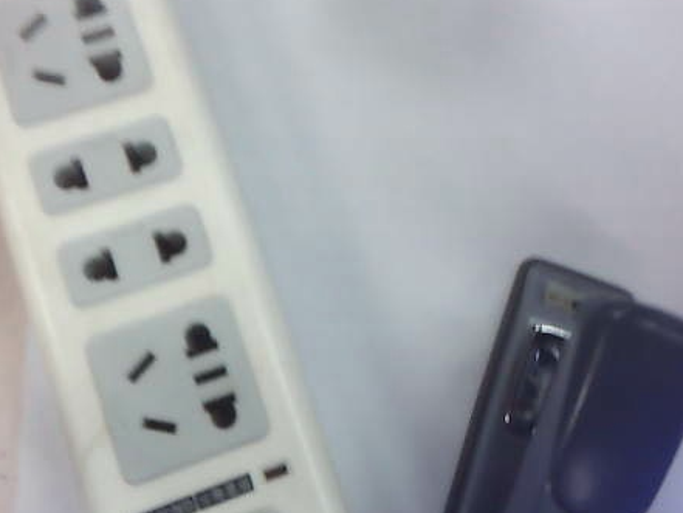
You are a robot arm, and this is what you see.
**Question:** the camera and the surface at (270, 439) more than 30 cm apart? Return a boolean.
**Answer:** False

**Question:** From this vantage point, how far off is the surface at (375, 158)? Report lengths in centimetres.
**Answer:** 21.0 cm

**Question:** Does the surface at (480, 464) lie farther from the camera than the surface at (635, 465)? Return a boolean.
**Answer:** True

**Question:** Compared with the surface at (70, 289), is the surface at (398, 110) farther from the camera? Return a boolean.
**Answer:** True

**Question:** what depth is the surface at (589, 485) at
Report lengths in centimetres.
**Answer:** 14.7 cm

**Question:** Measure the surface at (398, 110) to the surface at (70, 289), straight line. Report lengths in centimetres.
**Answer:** 10.9 cm

